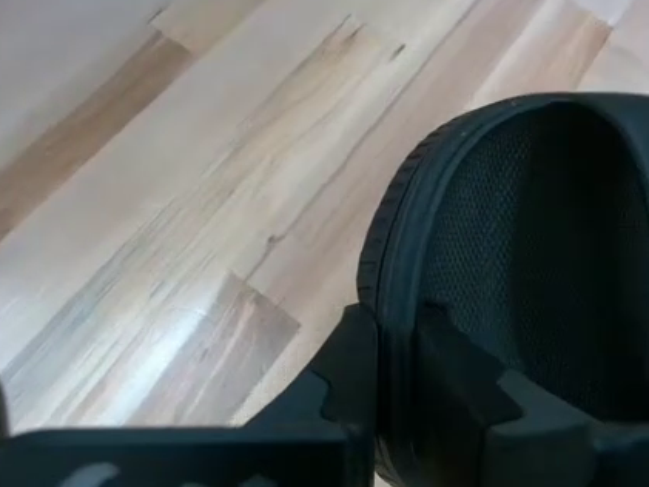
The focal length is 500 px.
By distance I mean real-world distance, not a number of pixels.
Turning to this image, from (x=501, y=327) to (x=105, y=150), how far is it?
0.215 meters

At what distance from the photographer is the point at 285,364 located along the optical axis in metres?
0.220

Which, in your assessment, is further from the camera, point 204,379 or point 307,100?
point 307,100

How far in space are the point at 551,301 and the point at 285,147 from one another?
17.2 centimetres

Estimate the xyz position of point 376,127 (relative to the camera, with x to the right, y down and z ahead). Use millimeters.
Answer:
(29, -62, 267)

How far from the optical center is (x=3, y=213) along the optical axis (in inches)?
9.47

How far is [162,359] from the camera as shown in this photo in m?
0.219

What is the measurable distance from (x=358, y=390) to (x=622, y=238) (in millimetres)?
85

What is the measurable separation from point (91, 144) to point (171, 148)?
0.040 m

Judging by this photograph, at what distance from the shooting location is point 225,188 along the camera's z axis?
0.821 ft

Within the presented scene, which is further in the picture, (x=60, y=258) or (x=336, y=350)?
(x=60, y=258)

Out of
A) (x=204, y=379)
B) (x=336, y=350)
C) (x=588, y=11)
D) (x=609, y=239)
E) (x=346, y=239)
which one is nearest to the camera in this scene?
(x=336, y=350)

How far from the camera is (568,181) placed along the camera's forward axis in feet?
0.402

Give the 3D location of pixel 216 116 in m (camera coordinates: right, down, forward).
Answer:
(-0.056, -0.067, 0.266)

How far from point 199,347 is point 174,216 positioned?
0.065 metres

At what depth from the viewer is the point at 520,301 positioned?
0.395ft

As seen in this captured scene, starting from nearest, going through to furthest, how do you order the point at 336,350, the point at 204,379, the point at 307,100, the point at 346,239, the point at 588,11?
the point at 336,350
the point at 204,379
the point at 346,239
the point at 307,100
the point at 588,11

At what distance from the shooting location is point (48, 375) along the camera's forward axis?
0.215 meters

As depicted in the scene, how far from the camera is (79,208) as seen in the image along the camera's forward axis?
0.797 ft

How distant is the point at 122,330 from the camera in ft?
0.730

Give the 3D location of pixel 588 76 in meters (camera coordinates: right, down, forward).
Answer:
(0.157, -0.099, 0.287)

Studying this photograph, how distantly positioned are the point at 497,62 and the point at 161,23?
0.639 ft

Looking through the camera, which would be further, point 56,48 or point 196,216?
point 56,48
